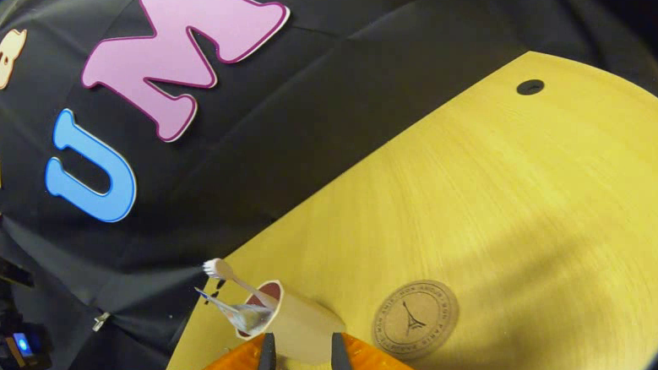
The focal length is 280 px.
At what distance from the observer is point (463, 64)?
1.418ft

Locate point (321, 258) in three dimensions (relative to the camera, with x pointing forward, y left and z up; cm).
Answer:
(39.3, 1.0, -12.5)

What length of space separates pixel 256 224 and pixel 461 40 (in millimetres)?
651

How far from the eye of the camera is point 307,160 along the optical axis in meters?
0.540

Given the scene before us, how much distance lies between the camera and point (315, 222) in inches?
19.41

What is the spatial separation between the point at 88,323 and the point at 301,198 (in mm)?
1013

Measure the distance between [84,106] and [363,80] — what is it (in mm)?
555

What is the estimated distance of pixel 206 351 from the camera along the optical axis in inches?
15.74

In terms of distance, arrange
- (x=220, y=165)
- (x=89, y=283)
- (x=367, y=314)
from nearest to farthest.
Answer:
(x=367, y=314) → (x=220, y=165) → (x=89, y=283)

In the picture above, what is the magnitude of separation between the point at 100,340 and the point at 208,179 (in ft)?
2.951

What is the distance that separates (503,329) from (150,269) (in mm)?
915

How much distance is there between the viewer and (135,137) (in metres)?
0.438

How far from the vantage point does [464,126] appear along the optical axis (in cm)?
38.9

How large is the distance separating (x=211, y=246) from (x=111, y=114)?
46.4cm

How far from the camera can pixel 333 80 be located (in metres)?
0.443

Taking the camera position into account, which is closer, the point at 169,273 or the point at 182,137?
the point at 182,137

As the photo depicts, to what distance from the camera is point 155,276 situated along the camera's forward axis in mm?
711

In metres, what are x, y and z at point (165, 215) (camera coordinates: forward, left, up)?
(0.578, 0.400, -0.077)

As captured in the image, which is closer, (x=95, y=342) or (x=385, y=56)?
(x=385, y=56)

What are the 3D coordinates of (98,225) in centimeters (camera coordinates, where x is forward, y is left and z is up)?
(56.6, 65.5, -11.1)

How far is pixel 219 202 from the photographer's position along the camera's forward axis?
578mm

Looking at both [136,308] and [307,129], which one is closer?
[307,129]

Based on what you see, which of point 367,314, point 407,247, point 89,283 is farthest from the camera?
point 89,283
